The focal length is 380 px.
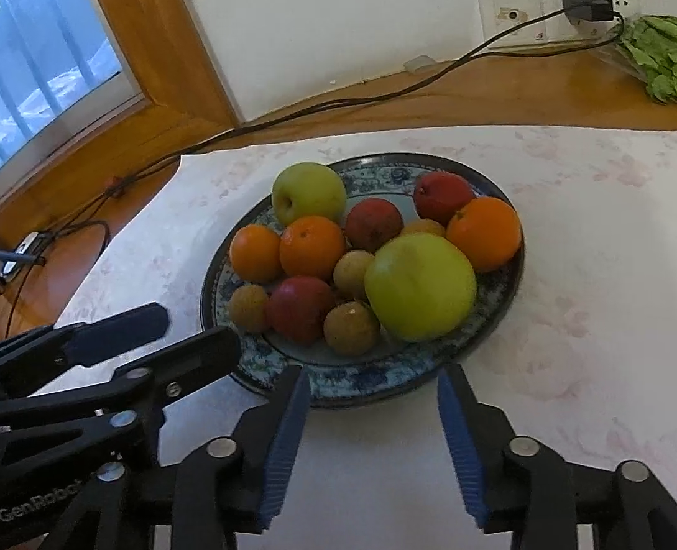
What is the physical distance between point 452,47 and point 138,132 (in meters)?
0.415

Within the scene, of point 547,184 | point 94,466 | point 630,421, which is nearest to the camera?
point 94,466

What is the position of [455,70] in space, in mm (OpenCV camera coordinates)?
(131, -238, 384)

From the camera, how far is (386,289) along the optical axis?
0.145 metres

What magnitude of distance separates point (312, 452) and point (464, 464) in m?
0.087

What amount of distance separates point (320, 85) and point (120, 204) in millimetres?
294

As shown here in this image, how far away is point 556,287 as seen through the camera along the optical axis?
163 mm

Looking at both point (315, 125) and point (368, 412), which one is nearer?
point (368, 412)

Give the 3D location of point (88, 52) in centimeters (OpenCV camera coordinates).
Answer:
(-50.6, -43.1, 54.2)

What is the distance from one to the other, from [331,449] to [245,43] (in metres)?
0.435

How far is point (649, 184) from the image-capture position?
0.182 metres

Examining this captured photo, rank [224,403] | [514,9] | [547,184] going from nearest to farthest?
[224,403], [547,184], [514,9]

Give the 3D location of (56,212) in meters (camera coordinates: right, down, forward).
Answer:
(-0.460, -0.100, 0.492)

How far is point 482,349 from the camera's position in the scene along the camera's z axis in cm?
15.7

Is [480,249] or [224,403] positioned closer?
[480,249]

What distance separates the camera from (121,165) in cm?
45.5

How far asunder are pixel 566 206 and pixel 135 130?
0.489 m

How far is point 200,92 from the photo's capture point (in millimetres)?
412

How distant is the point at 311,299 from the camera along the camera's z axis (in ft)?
0.560

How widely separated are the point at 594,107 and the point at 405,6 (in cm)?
25.0

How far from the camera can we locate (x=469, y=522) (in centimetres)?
11.2

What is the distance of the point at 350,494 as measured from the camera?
13.4cm

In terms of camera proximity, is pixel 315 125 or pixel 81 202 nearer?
pixel 315 125
